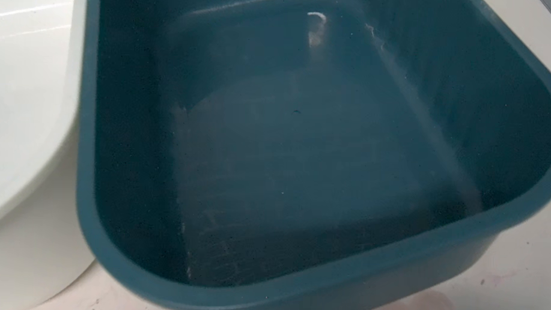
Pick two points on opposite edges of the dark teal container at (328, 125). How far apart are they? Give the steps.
True span ≈ 16.8 cm
Opposite edges: (80, 143), (548, 72)
Apparent span = √((548 − 80)² + (143 − 72)²) = 473 px
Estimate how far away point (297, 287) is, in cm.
10.7
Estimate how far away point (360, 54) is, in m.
0.260
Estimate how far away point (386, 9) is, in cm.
25.8
